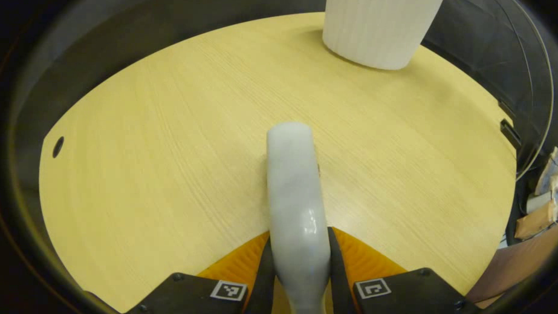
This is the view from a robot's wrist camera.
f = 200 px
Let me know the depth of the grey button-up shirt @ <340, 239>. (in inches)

grey button-up shirt not found

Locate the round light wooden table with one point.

<154, 157>

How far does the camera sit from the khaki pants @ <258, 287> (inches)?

not in frame

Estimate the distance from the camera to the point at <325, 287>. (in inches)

3.7

